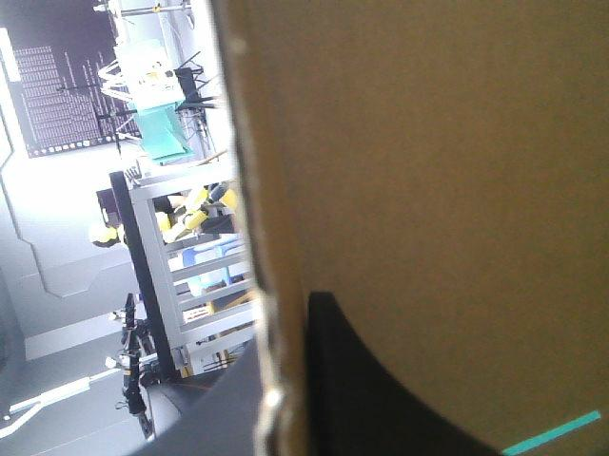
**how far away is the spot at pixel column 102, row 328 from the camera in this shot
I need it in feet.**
I'd estimate 16 feet.

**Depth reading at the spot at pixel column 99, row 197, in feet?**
It's about 15 feet away.

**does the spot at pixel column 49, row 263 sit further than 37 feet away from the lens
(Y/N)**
N

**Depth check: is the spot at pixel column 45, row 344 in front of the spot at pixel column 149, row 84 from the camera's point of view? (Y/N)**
N

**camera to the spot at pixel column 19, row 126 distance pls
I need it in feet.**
Estimated at 15 feet.

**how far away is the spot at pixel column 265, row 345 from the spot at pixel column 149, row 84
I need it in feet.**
12 feet

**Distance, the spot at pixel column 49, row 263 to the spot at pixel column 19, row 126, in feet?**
Somewhere around 4 feet.

